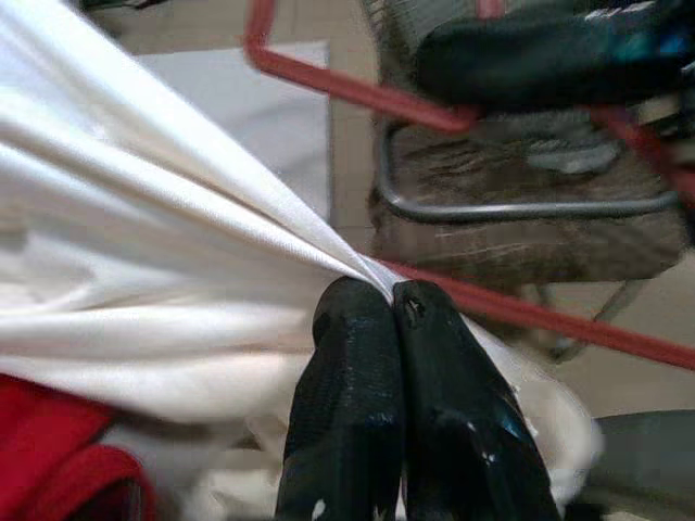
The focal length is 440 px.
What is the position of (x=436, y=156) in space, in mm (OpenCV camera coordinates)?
(133, -161, 679)

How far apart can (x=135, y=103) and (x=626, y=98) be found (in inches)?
4.74

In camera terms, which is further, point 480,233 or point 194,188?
point 480,233

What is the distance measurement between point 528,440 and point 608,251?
64.4cm

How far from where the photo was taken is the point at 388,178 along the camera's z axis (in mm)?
638

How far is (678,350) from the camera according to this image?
0.13 meters

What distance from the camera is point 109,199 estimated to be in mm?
99

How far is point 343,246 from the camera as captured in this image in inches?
3.64

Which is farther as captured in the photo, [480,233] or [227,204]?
[480,233]

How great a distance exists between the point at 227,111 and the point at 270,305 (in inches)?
9.08

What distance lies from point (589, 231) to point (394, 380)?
64.0 cm

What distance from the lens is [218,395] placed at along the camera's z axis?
4.65 inches

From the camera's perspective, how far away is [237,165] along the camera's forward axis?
9.0cm

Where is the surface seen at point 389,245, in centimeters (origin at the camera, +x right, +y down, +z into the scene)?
(5.4, -2.1, 61.5)

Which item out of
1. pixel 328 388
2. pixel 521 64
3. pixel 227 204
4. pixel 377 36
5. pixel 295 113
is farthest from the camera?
pixel 377 36

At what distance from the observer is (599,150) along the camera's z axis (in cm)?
66.1

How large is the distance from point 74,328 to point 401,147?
62.4 cm

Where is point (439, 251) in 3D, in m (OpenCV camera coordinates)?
(0.121, -0.013, 0.597)

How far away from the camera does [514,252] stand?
0.61m

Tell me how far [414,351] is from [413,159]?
63.7 centimetres

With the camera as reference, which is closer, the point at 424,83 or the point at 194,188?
the point at 194,188

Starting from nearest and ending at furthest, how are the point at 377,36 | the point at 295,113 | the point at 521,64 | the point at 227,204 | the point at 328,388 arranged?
the point at 328,388 < the point at 227,204 < the point at 521,64 < the point at 295,113 < the point at 377,36

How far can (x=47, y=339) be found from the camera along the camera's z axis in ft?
0.41
